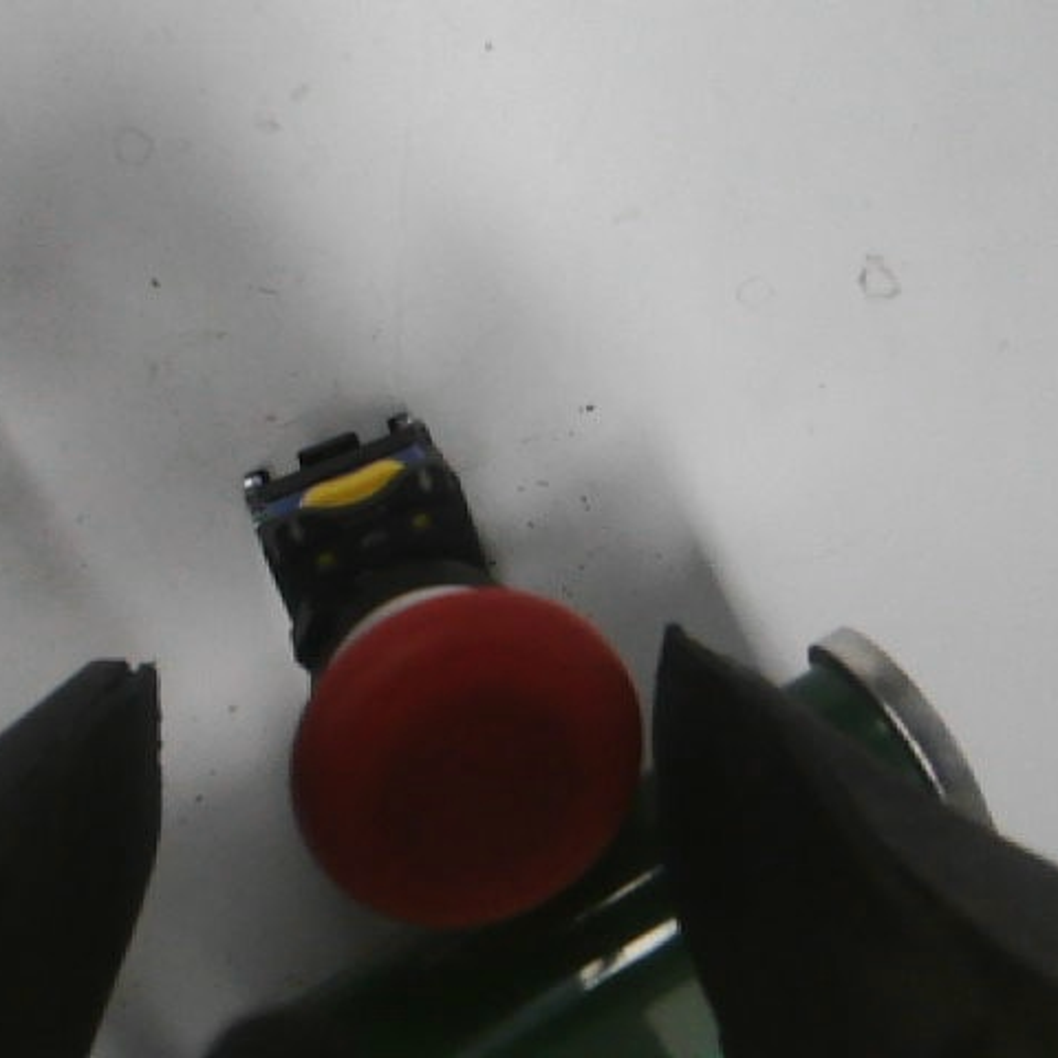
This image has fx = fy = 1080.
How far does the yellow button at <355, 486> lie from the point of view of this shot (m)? 0.145 m, roughly.
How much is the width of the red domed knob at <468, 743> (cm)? Approximately 3.8 cm.
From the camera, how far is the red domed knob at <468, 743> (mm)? About 113 mm.
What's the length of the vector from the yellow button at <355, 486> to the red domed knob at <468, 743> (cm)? Around 4.4 cm.
